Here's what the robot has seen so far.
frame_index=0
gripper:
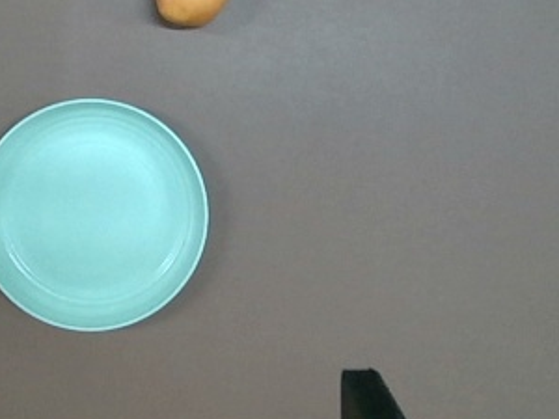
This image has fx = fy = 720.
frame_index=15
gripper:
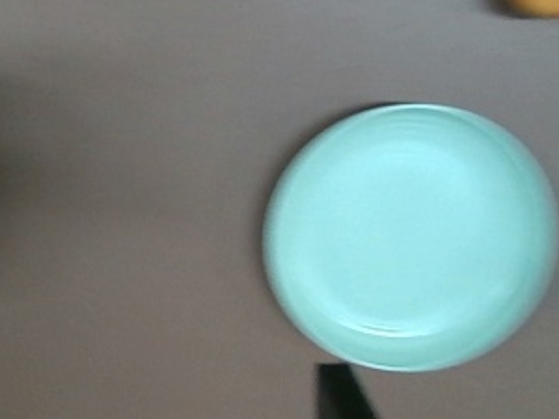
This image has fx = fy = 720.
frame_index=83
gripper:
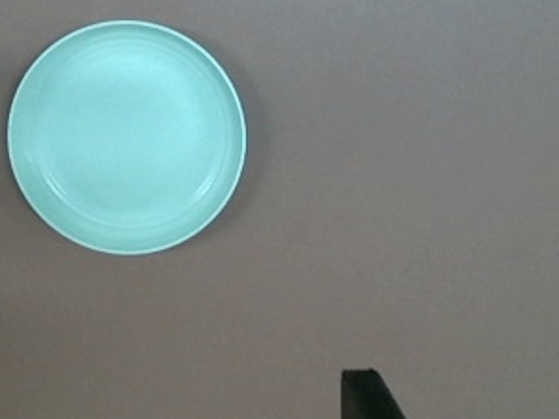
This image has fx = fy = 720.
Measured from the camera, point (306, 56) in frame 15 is 51.3 cm away.
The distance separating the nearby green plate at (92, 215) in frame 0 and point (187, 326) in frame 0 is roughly 13.1 cm.
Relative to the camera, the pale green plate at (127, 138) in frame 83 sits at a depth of 59.4 cm.
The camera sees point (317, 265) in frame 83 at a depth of 65.3 cm.
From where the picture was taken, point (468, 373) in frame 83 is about 69.7 cm away.
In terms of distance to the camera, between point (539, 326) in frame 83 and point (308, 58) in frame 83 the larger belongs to point (539, 326) in frame 83.
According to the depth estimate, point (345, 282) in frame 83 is 66.0 cm from the camera.
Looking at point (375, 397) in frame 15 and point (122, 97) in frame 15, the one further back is point (375, 397) in frame 15.
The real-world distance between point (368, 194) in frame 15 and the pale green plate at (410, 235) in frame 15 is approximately 4.5 cm.
